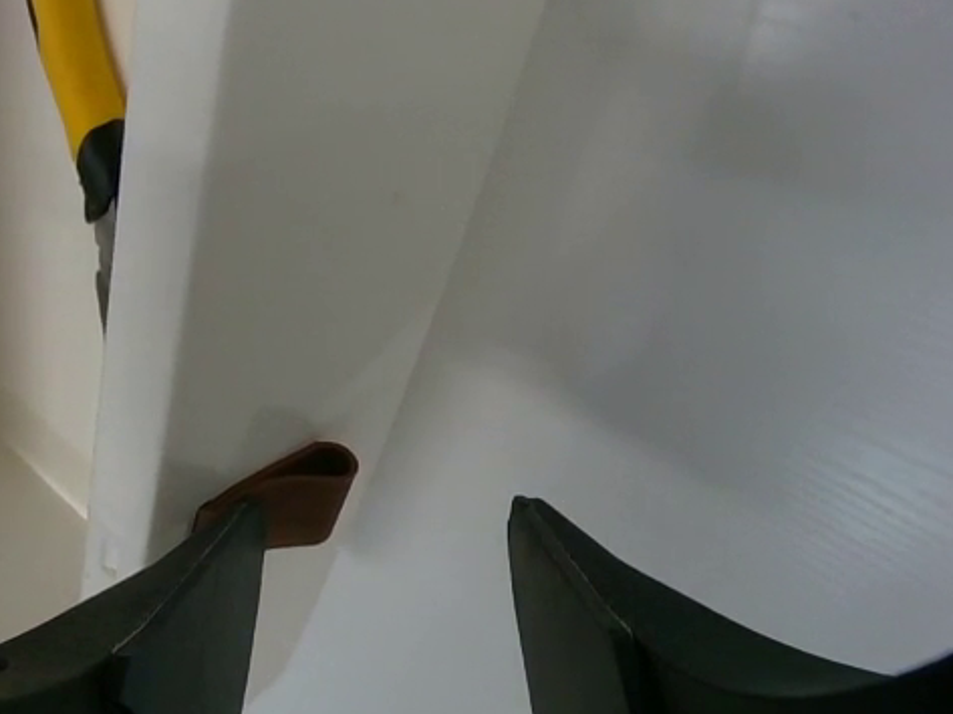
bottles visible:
Nope
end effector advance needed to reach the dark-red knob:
0.6 centimeters
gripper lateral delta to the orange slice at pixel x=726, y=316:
No orange slice in this image
